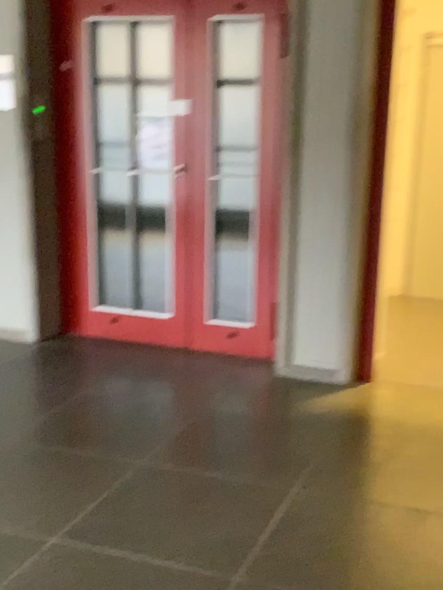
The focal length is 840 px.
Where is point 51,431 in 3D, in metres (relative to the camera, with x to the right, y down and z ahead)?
(-0.78, 0.63, 3.87)

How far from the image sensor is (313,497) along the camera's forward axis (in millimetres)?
3254

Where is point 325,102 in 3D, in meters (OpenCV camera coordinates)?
(0.54, -0.99, 4.30)

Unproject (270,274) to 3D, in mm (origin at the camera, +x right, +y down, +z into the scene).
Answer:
(285, -120, 4835)

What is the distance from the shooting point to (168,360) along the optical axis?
4.94 meters

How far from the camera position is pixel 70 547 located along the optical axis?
2.86m

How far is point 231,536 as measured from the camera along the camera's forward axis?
9.67 ft

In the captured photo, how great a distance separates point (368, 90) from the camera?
429 centimetres

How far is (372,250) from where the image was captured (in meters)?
4.50

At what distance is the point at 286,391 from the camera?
4.47 meters

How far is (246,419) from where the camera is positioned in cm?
407

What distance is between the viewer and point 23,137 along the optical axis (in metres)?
5.02

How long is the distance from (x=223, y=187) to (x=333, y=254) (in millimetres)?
852

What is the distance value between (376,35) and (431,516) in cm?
242
